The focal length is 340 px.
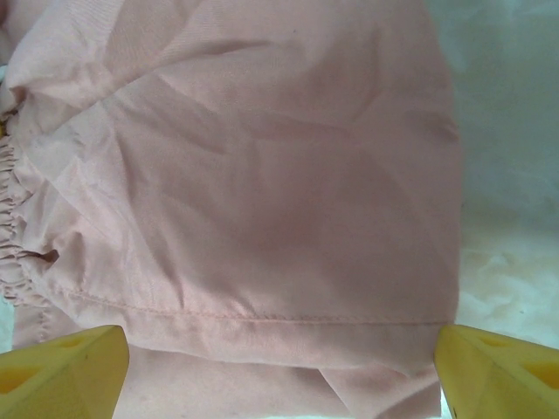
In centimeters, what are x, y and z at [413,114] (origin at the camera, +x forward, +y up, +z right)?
(13.0, 3.8, 5.1)

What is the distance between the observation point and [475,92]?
0.449 ft

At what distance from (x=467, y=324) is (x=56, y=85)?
8.86 inches

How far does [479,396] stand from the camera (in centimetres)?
7.6

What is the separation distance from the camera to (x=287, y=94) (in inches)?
5.31

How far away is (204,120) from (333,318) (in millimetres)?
93

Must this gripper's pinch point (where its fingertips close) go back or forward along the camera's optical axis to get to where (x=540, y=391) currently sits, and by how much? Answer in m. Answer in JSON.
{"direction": "back", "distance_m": 0.033}

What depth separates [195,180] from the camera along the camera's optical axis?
0.462 ft

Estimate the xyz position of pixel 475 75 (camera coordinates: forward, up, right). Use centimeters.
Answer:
(13.6, 5.5, 7.9)

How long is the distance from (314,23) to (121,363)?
0.135m

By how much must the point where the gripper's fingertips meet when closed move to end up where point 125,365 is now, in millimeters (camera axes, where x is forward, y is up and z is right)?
(0, -6, -43)

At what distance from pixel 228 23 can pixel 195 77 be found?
1.06 inches

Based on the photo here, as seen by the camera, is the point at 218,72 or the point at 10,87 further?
the point at 10,87

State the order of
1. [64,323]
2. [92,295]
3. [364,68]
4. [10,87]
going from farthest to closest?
[64,323], [10,87], [92,295], [364,68]

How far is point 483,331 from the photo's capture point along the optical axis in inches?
3.36

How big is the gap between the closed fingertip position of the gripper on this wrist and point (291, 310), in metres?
0.026

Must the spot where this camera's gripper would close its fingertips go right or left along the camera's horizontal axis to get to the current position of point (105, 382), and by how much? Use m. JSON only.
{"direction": "left", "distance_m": 0.043}

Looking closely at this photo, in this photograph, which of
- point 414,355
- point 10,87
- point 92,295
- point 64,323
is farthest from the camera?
point 64,323

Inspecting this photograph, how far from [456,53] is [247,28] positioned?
8.6 centimetres

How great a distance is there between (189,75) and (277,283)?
9.4cm

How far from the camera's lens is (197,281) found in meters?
0.133

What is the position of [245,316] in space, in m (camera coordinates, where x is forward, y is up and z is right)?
(0.123, -0.037, -0.012)

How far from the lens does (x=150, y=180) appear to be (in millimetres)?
146

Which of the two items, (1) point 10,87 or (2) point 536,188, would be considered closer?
(2) point 536,188

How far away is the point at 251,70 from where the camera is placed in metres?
0.137

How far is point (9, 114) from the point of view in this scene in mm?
183

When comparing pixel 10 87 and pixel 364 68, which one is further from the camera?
pixel 10 87
